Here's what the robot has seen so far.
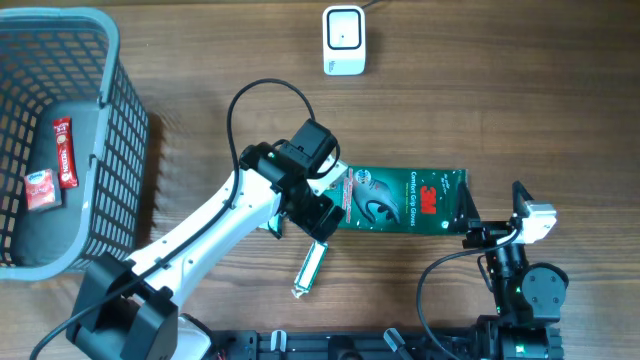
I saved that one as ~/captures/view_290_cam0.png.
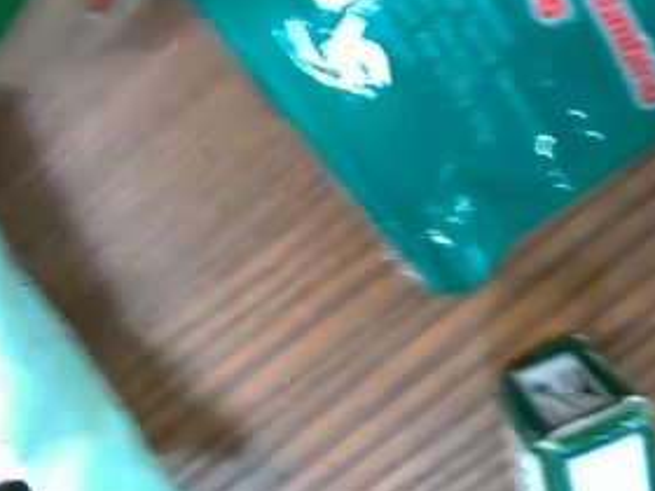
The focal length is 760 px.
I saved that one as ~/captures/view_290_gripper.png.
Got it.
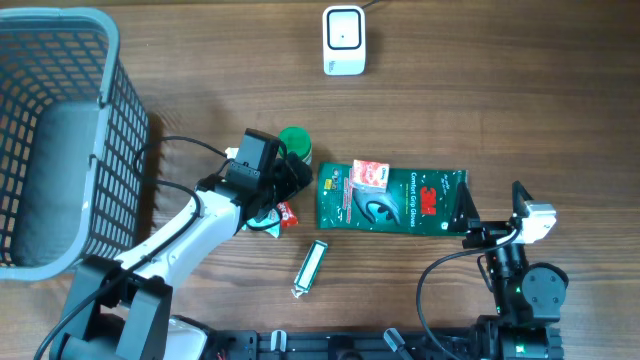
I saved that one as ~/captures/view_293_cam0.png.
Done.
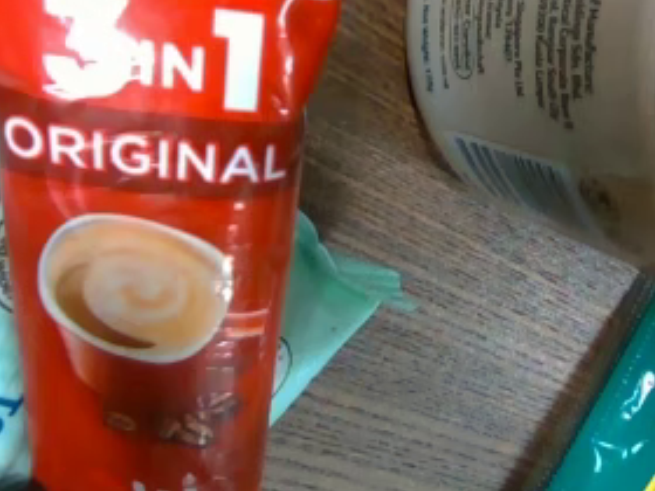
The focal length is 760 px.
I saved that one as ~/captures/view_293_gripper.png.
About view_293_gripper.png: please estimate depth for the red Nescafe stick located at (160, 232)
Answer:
0.076 m.
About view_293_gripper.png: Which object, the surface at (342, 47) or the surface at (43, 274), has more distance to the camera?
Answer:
The surface at (342, 47), by depth.
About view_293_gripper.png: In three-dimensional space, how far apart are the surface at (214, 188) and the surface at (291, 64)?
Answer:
approx 0.014 m
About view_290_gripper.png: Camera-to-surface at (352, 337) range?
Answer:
Estimated at 0.184 m.
